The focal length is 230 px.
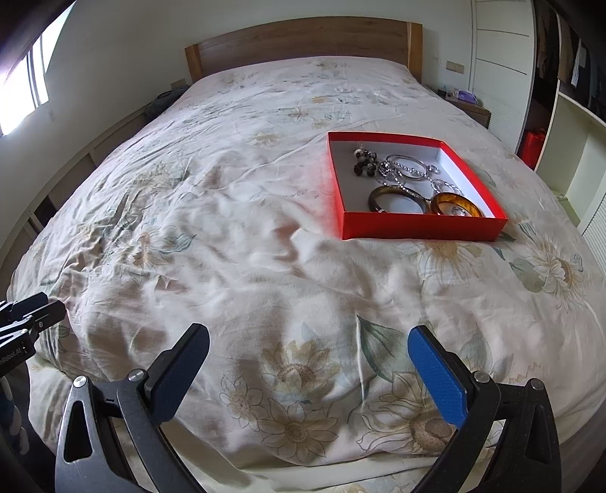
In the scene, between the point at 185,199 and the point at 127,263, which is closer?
the point at 127,263

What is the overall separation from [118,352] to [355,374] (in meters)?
0.218

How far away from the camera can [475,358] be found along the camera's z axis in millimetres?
143

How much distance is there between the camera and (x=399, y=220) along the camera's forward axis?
20.2 centimetres

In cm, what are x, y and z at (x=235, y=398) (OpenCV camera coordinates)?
(-5.3, 10.0, 14.1)

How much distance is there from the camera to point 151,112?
134.4 cm

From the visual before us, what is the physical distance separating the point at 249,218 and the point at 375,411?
23.6 cm

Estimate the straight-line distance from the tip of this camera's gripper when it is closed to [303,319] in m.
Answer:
0.045

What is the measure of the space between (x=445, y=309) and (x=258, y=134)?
46.2cm

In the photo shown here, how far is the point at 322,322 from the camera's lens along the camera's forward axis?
168 millimetres

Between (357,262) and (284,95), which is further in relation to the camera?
(284,95)

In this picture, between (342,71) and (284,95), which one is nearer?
(284,95)

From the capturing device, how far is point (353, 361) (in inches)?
5.92

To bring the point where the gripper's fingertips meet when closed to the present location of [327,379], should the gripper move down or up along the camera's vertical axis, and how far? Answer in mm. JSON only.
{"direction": "down", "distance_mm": 47}

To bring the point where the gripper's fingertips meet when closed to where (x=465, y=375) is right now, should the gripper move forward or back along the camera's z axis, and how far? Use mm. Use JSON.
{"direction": "back", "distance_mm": 67}

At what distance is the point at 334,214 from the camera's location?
0.831 ft

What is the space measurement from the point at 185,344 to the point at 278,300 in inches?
4.10

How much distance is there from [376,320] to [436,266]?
7.9 centimetres

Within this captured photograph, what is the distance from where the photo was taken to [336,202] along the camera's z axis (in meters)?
0.252

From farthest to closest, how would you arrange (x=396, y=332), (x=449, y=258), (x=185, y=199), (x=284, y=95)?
1. (x=284, y=95)
2. (x=185, y=199)
3. (x=449, y=258)
4. (x=396, y=332)

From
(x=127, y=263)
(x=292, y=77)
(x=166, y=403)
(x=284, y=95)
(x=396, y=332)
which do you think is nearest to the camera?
(x=166, y=403)

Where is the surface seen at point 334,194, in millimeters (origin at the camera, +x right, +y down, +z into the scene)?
(32, -77, 276)

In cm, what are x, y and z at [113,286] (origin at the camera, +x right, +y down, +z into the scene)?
(-21.7, 3.1, 19.1)

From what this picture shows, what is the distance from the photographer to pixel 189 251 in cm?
24.1

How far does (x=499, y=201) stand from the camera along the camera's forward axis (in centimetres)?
25.3

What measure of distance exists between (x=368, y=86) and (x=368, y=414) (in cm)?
114.2

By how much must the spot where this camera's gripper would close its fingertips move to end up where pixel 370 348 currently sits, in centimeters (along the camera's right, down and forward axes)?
(4.4, 2.8, 2.5)
